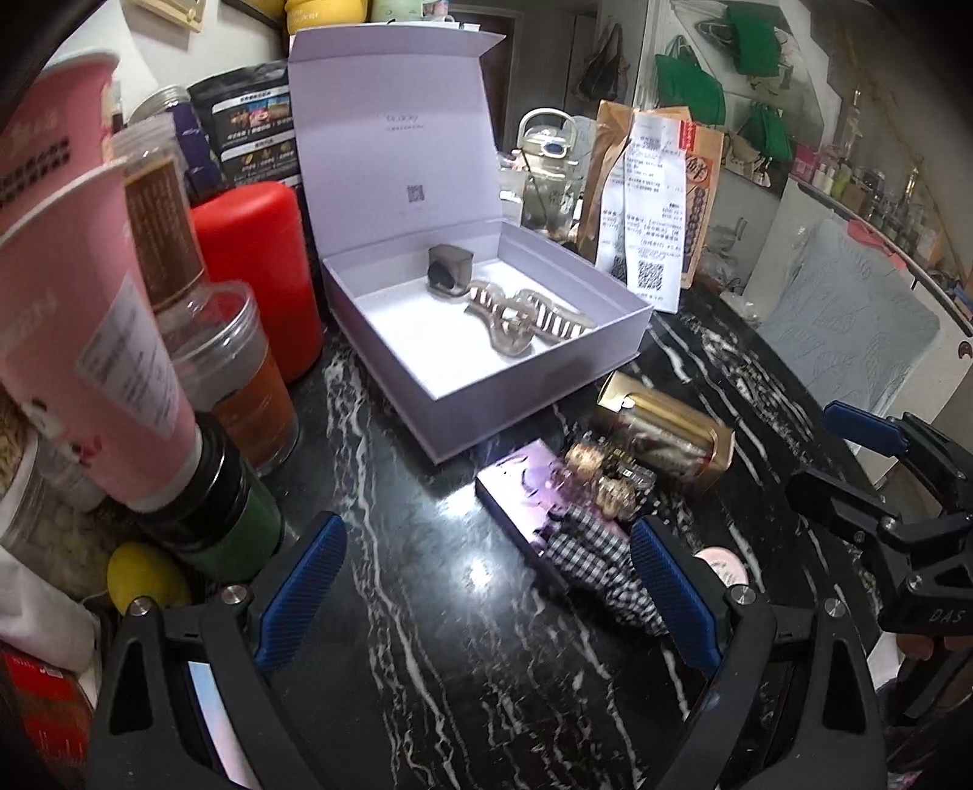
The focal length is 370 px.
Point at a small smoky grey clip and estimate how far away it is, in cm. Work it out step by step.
Location: (450, 264)
Edge pixels: (427, 269), (472, 272)
Span in pixels = √((472 − 427)² + (272 − 269)²) = 45 px
Real span ≈ 4.5 cm
Distance = focal length × real span / span in pixels = 370 × 4.5 / 45 = 37.0 cm
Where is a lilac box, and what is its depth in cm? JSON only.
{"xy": [396, 155], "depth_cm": 30.3}
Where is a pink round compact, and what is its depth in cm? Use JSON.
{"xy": [728, 566], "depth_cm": 17.5}
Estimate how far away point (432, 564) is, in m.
0.20
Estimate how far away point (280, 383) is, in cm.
21.5
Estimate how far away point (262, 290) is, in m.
0.21
